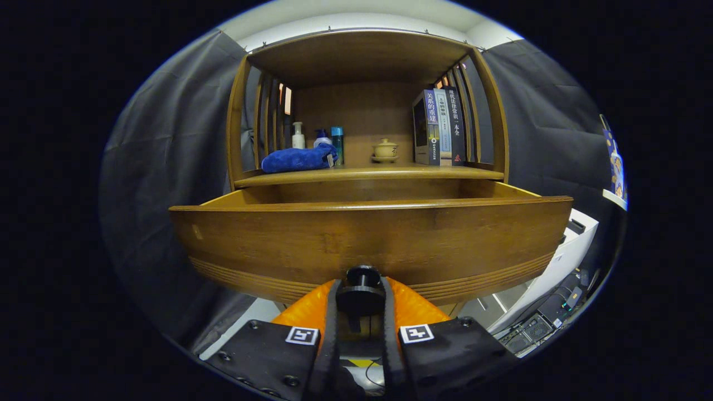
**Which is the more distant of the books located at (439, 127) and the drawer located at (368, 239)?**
the books

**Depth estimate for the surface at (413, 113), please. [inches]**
approximately 24.1 in

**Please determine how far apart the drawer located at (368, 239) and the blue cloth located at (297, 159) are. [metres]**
approximately 0.372 m

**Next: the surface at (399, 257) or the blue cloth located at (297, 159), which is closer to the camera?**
the surface at (399, 257)

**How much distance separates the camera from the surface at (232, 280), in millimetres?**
approximately 168 mm

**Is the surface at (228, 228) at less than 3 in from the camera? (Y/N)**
N

